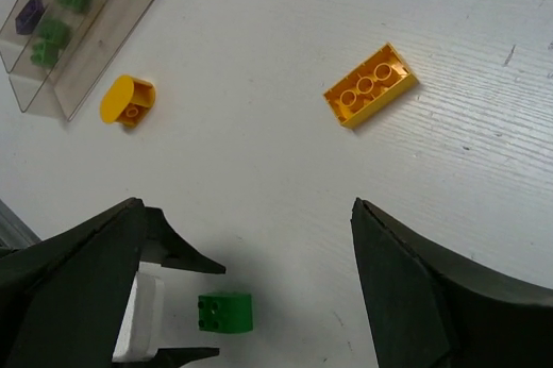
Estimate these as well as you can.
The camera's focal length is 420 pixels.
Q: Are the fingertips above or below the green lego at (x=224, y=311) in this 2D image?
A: The fingertips appear above the green lego at (x=224, y=311) in the 2D image.
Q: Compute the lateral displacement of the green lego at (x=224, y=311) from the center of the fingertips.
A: Looks like 3.0 cm left.
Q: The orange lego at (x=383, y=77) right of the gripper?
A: yes
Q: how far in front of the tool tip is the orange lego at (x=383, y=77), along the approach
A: Approximately 17.0 cm.
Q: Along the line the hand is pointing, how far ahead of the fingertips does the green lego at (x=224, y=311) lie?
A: 4.8 cm ahead.
